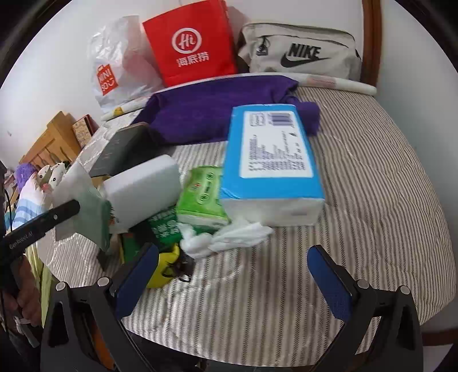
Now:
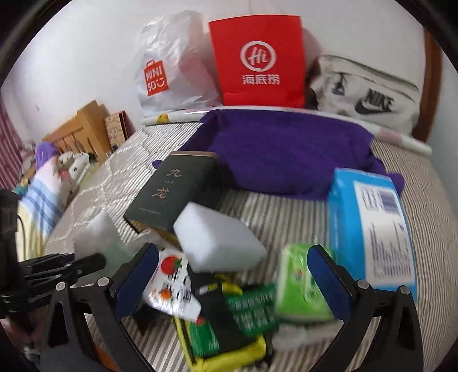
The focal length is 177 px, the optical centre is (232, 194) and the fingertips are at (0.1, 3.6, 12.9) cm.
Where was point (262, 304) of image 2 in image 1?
[173, 216]
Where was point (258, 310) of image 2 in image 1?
[171, 221]
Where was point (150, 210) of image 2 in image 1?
[100, 167]
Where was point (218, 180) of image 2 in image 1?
[149, 141]
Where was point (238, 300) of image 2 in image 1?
[155, 215]
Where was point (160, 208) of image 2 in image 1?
[107, 165]
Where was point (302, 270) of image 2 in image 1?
[201, 183]
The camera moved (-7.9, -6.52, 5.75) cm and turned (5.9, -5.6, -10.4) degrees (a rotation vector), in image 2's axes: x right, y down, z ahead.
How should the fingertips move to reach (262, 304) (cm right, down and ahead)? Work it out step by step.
In image 1: (173, 216)
Lens distortion: too large to triangulate
Estimated depth ≈ 13.3 cm
Right of the camera ≈ 2.6 cm
Down from the camera ≈ 9.7 cm
Offset = (right, down, depth) - fingertips = (2.6, 9.7, 13.3) - (0.1, 3.6, 12.9) = (2.5, 6.1, 0.4) cm
If I closed now, would that point be between the fingertips? no
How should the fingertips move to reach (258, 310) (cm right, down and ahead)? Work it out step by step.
In image 1: (171, 221)
Lens distortion: too large to triangulate
Estimated depth ≈ 13.0 cm
Right of the camera ≈ 2.3 cm
Down from the camera ≈ 10.1 cm
Offset = (right, down, depth) - fingertips = (2.3, 10.1, 13.0) - (0.1, 3.6, 12.9) = (2.2, 6.5, 0.1) cm
If I closed now, would that point be between the fingertips? no
